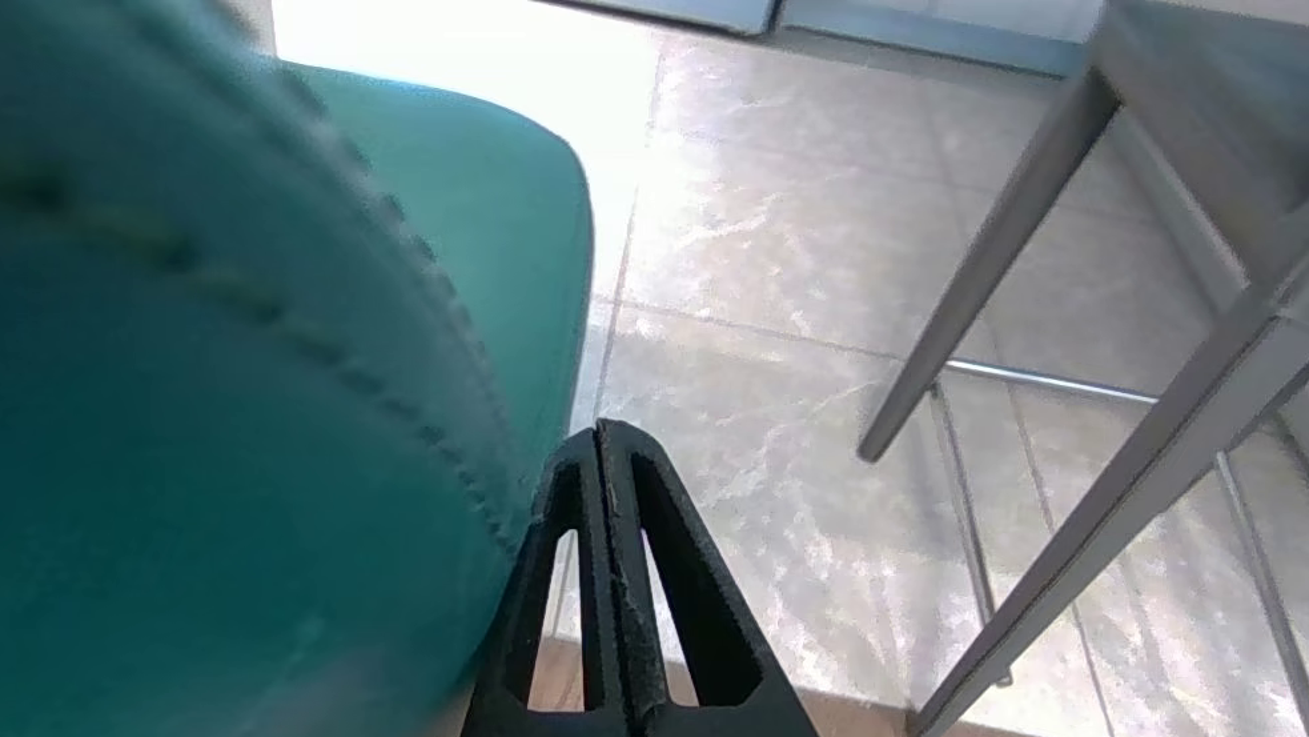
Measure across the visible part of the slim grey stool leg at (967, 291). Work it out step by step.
Actual size ~ 51.8 cm
Opposite edges: (863, 459), (1102, 77)
Size in the image = sqrt((1102 - 863)**2 + (459 - 77)**2) = 451 px
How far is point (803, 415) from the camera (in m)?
1.234
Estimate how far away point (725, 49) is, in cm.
203.6
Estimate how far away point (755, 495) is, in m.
1.120
